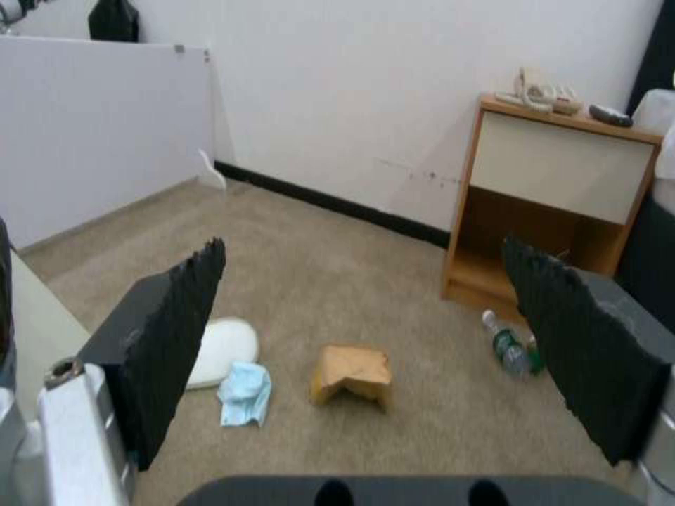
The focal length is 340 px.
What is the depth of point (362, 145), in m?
1.31
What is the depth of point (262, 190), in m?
1.48
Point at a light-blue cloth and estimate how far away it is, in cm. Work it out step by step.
Location: (245, 391)
Edges: (218, 393), (270, 393)
Span in pixels = 270 - 218 = 52 px
Real span ~ 9.9 cm
Depth = focal length * real span / span in pixels = 340 * 9.9 / 52 = 64.7 cm
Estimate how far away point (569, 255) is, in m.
1.09
